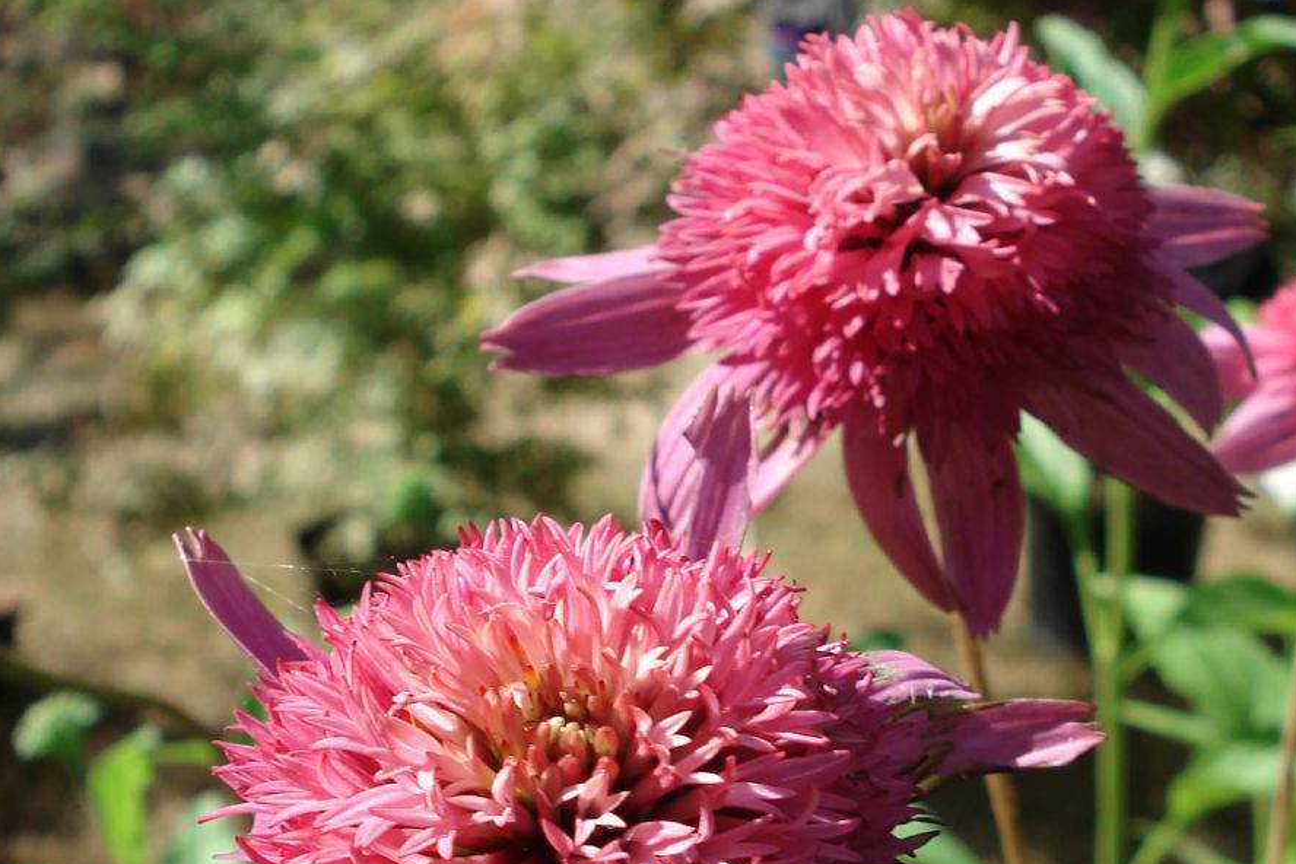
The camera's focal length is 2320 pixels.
Prompt: Give me the depth of the flower center pompom at (569, 823).
(1) 20.7 cm
(2) 14.3 cm
Response: (1) 20.7 cm

Prompt: Would you mind estimating how wide the pink echinacea flower at (915, 299) is?
(1) 7.4 cm
(2) 14.9 cm
Response: (1) 7.4 cm

Prompt: I'd like the distance from the camera to the pink echinacea flower at (915, 299).
(1) 8.5 cm
(2) 16.8 cm
(3) 23.6 cm
(4) 12.0 cm
Response: (3) 23.6 cm

